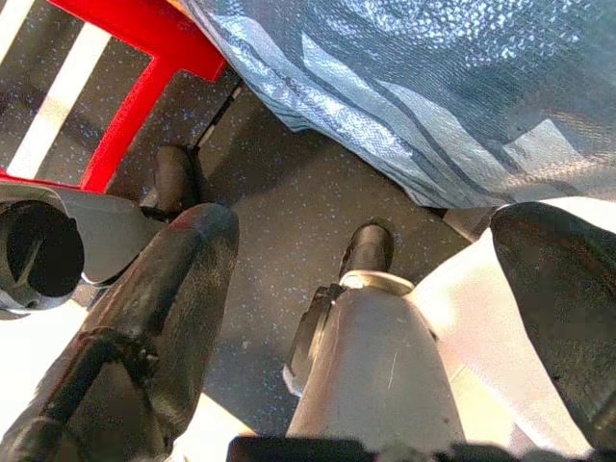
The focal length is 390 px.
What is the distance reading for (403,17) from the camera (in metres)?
0.14

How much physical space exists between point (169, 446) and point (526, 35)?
0.466ft

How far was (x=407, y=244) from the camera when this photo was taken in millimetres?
612

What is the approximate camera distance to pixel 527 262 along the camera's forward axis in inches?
3.48

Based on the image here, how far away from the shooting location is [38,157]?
26.65 inches

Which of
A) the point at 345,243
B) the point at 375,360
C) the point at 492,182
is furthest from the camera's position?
the point at 345,243

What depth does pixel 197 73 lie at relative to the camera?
0.56 meters

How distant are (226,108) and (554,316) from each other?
0.61 meters

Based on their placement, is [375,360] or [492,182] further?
[492,182]

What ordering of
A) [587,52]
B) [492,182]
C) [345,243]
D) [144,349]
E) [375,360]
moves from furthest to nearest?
[345,243], [492,182], [375,360], [587,52], [144,349]

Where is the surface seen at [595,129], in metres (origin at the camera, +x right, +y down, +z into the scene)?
(0.104, -0.035, 0.144)

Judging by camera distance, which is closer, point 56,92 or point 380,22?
point 380,22

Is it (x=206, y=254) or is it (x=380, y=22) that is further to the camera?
(x=380, y=22)

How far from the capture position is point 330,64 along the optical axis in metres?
0.21

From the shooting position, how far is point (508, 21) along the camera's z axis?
0.12m

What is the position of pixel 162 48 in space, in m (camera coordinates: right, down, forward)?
(-0.173, -0.209, 0.466)

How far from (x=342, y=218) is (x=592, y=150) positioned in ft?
1.53

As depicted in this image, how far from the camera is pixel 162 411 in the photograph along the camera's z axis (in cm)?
6.5

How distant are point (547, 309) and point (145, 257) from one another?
8.0 centimetres

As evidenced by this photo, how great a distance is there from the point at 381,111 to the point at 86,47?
59.7 centimetres

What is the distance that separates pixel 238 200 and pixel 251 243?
7.4cm

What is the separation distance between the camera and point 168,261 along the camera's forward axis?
68 millimetres

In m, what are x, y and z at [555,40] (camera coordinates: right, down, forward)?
(0.073, -0.054, 0.117)
